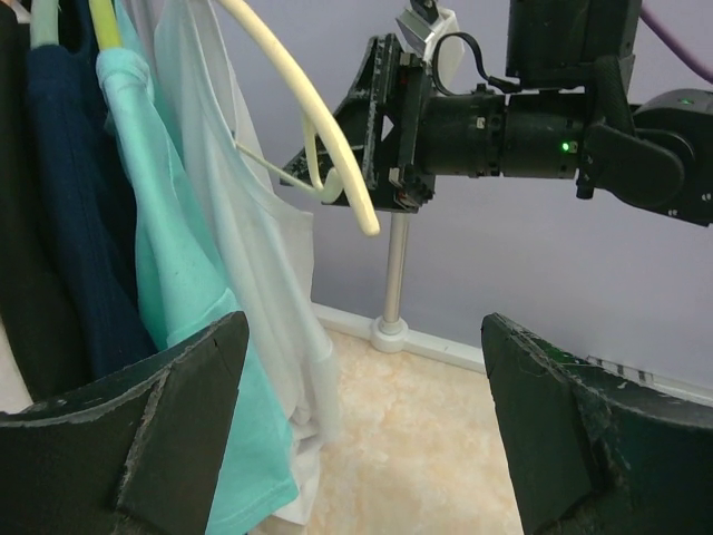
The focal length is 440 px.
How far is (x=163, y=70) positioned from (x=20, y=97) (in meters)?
0.154

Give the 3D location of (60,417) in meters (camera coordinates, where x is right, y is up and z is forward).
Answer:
(-0.045, -0.022, 0.065)

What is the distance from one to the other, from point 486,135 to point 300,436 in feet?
1.239

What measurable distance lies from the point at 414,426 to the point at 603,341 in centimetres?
31.6

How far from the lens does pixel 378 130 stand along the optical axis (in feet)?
0.952

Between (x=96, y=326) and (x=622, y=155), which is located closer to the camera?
(x=96, y=326)

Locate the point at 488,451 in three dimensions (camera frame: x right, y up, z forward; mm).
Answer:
(155, -226, 532)

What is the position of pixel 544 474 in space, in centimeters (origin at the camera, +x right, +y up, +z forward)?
(4.1, -4.7, 9.8)

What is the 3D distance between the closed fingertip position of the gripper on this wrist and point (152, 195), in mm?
122

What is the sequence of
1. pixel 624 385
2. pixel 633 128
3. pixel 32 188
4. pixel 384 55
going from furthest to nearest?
pixel 384 55, pixel 633 128, pixel 32 188, pixel 624 385

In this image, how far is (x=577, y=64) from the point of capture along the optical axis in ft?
0.820

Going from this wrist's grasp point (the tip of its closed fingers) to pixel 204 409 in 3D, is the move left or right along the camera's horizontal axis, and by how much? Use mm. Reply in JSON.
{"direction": "left", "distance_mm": 41}

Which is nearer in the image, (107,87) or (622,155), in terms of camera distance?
(107,87)

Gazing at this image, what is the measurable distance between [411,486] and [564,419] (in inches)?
18.10

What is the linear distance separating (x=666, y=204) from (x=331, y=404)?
1.143 feet

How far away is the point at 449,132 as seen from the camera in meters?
0.290

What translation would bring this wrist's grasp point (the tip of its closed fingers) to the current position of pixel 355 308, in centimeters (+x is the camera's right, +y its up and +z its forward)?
(-1.1, -4.7, 58.0)

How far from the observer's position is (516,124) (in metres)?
0.273

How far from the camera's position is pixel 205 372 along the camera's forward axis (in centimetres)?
11.1

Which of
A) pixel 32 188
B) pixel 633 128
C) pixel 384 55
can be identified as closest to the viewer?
pixel 32 188

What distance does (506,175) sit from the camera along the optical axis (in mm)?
296

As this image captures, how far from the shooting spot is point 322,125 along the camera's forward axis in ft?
0.580

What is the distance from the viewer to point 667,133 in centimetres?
23.2

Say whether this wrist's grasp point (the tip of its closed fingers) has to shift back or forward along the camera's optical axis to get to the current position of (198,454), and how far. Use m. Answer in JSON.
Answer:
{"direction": "back", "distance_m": 0.042}

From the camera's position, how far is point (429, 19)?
31.6cm

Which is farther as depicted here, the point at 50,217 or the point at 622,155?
the point at 622,155

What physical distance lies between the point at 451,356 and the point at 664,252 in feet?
0.998
